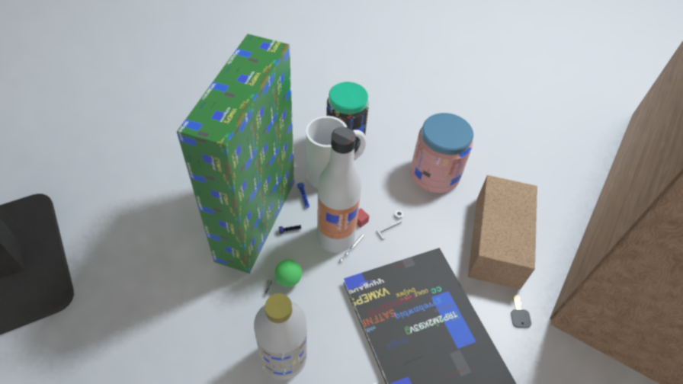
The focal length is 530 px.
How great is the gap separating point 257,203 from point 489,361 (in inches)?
14.89

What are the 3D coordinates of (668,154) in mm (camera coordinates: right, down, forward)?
(356, -41, 575)

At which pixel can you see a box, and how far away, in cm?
(504,232), 77.1 cm

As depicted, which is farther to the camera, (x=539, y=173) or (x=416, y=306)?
(x=539, y=173)

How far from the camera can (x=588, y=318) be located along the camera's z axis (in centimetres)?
70.1

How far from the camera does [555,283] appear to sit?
0.80m

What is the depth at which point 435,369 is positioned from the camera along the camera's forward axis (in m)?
0.70

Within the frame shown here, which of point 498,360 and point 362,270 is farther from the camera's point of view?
point 362,270

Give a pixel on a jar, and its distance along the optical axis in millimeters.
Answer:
(441, 152), 811 millimeters

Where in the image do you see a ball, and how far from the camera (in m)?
[288, 273], 0.745 m

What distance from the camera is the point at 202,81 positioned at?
3.376ft

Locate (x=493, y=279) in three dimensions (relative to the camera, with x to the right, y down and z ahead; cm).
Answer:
(22.6, 13.0, 78.4)

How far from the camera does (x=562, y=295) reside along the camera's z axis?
0.75m

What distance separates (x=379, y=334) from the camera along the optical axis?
0.72 m

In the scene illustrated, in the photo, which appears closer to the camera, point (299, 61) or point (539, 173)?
point (539, 173)

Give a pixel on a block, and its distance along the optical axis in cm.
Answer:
(362, 218), 83.0 cm

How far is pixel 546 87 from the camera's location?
1.07 m

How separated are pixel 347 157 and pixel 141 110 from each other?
0.50m

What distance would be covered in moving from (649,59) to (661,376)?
0.73 metres

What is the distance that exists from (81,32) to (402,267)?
834mm

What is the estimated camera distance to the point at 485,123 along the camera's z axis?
99.7cm
